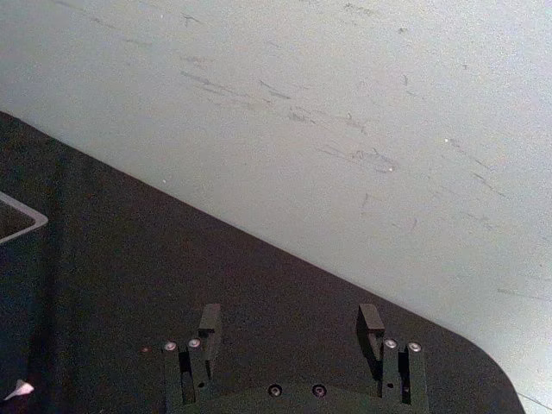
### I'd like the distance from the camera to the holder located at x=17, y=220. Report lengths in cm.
The camera is 17 cm from the holder located at x=17, y=220.

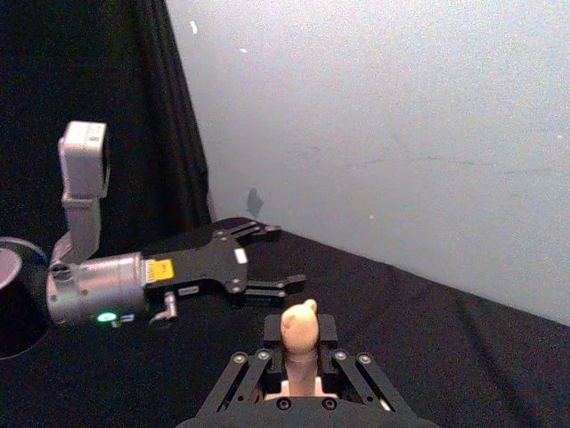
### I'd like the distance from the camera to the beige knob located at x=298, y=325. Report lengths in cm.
The camera is 14 cm from the beige knob located at x=298, y=325.

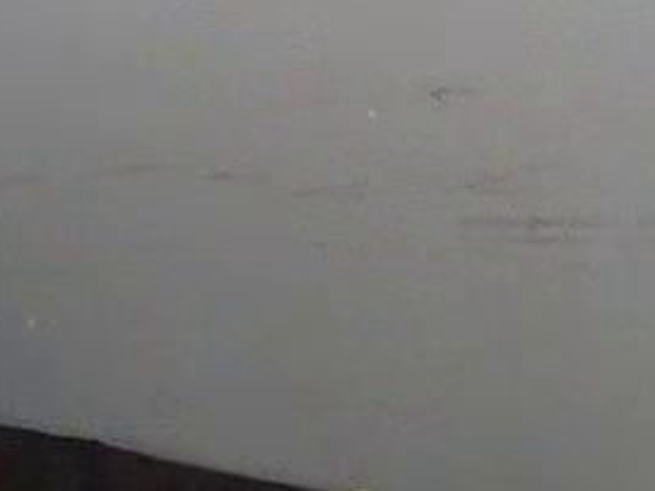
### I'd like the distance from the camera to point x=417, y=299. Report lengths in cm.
The camera is 47 cm from point x=417, y=299.

